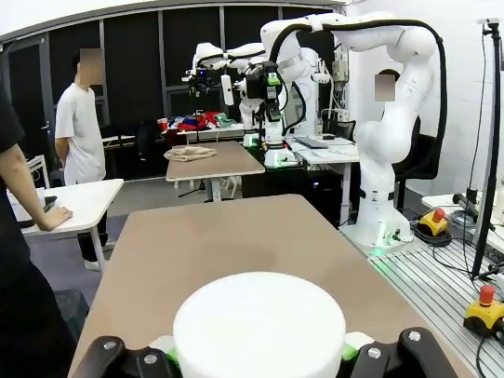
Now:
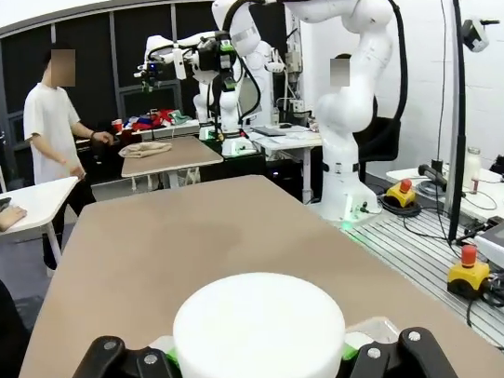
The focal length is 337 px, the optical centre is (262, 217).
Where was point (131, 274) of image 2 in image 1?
[172, 289]
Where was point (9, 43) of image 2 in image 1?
[56, 36]
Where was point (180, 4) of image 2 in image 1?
[229, 6]
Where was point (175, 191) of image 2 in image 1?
[216, 205]
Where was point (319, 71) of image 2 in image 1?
[365, 82]
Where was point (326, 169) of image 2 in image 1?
[363, 196]
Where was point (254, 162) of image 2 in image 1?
[295, 173]
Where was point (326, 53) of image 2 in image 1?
[373, 65]
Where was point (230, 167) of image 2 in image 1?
[271, 176]
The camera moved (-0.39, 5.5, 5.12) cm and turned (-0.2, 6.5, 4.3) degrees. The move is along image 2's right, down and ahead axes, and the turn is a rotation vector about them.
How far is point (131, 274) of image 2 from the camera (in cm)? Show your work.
In image 1: (172, 289)
Lens distortion: too large to triangulate
Depth ~ 57.2 cm
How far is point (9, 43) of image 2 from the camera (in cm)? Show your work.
In image 1: (56, 36)
Lens distortion: too large to triangulate
Depth ~ 328.7 cm
